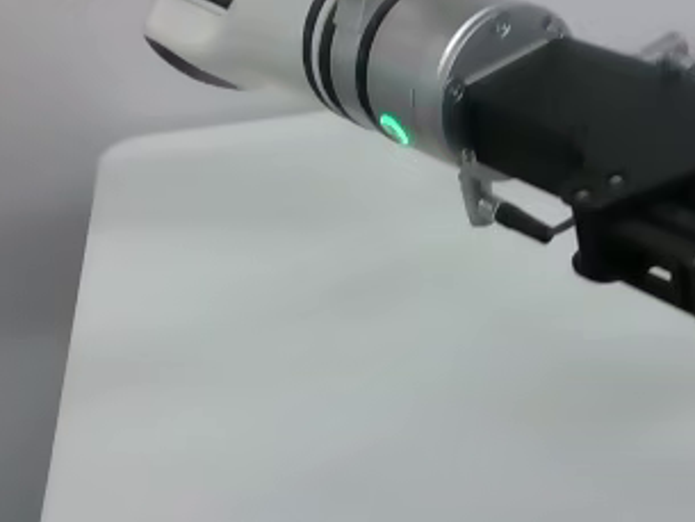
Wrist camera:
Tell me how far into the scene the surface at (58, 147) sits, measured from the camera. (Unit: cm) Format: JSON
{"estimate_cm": 88.6}
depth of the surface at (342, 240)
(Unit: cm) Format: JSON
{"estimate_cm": 74.4}
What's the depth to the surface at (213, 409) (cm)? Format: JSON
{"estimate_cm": 62.9}
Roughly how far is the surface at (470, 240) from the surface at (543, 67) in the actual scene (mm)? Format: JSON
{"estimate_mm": 296}
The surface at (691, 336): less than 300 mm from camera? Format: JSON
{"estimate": false}
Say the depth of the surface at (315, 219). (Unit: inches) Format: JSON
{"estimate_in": 30.2}
